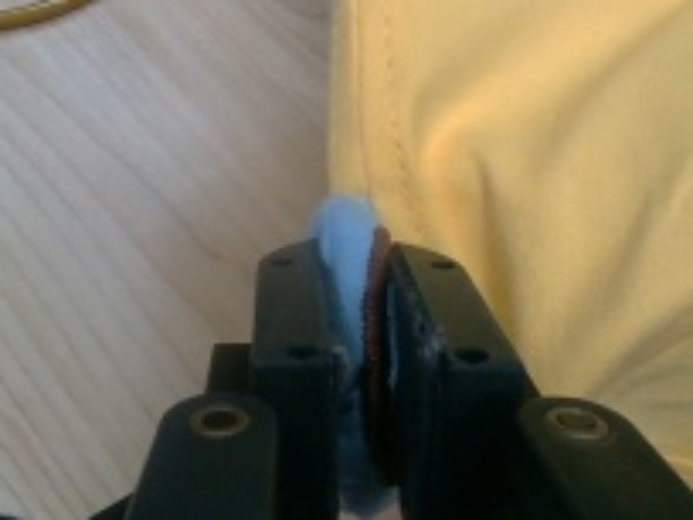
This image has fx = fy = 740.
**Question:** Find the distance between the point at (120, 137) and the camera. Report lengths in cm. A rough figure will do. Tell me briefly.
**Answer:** Estimated at 22 cm.

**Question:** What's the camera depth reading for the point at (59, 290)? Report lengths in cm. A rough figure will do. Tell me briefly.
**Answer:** Estimated at 20 cm.

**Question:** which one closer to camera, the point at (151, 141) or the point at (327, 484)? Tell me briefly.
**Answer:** That's the point at (327, 484).

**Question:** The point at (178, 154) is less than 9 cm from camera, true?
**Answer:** no

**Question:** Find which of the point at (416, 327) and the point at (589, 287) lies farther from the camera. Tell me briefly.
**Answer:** My answer is the point at (589, 287).

